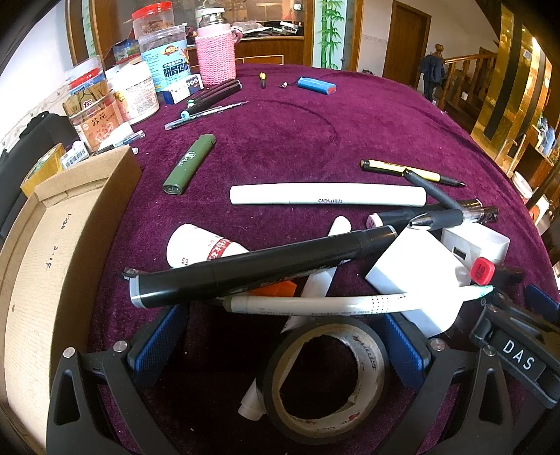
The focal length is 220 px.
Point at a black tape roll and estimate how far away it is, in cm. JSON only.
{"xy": [326, 382], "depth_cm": 8.8}
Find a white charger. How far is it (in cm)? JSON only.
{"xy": [417, 273], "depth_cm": 9.4}
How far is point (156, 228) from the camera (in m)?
0.143
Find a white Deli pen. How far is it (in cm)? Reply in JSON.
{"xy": [326, 194], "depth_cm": 14.5}
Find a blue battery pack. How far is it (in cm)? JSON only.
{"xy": [315, 86], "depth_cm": 31.3}
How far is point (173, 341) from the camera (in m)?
0.084
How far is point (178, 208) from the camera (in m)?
0.154
